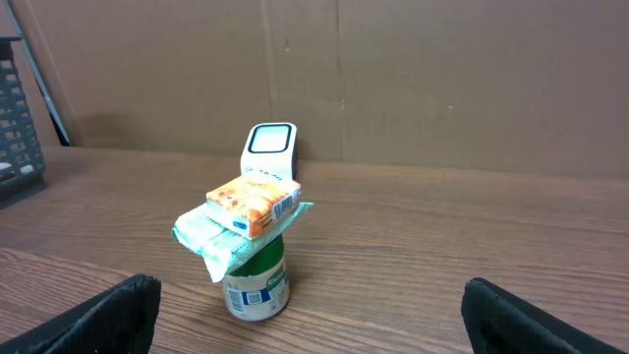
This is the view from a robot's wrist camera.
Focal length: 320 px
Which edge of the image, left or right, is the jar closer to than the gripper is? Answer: left
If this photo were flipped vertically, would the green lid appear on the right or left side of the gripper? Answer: left
